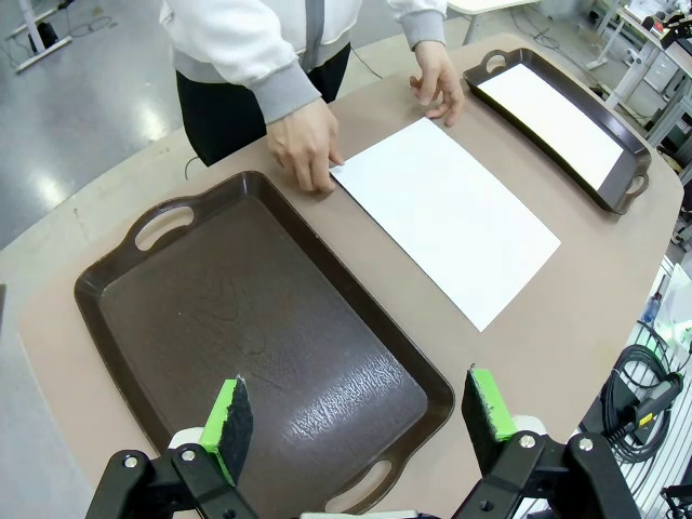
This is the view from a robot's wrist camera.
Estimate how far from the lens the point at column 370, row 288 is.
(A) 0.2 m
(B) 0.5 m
B
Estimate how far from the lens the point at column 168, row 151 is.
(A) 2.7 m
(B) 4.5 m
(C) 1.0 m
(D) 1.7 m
D
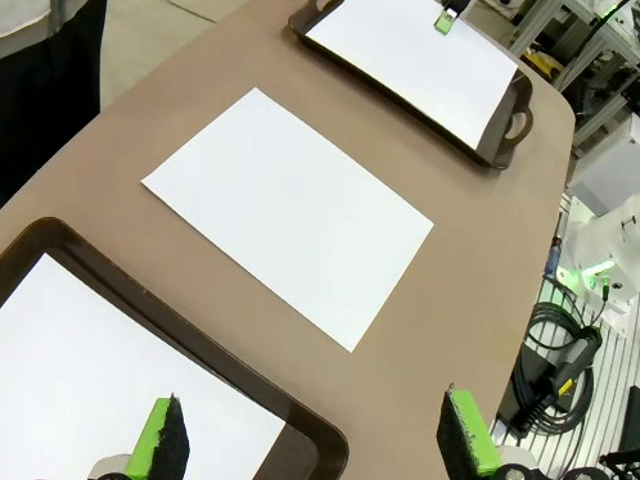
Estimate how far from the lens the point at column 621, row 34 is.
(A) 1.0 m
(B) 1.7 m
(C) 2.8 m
B
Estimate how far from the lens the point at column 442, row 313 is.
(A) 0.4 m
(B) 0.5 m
B
